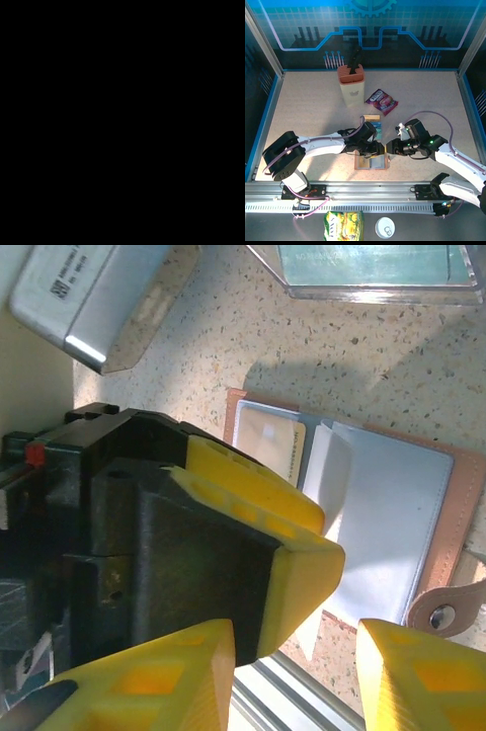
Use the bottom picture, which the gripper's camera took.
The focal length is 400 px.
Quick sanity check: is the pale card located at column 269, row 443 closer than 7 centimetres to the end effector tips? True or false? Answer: False.
